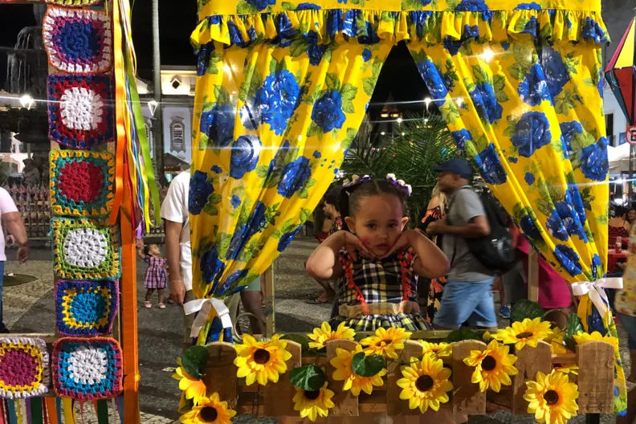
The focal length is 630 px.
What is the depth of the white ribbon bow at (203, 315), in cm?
226.4
